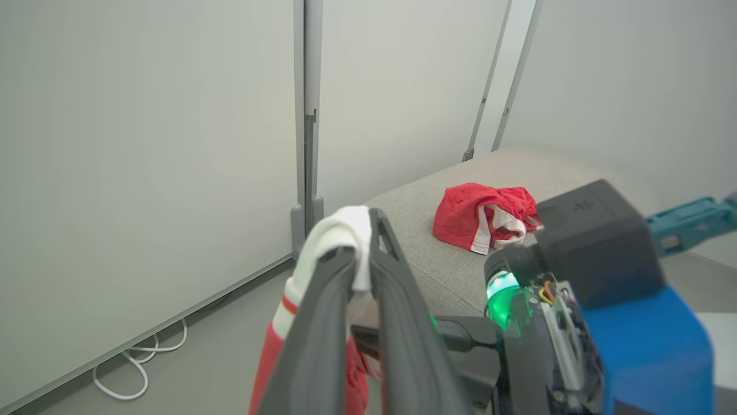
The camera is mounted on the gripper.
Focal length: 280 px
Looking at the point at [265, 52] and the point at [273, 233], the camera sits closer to the point at [265, 52].
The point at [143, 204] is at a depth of 50.8 centimetres.
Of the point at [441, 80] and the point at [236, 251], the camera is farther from the point at [441, 80].
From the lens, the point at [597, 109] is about 109.8 centimetres away.
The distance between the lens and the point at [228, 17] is 49.8 centimetres.
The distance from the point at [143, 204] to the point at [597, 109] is 150.4 centimetres.
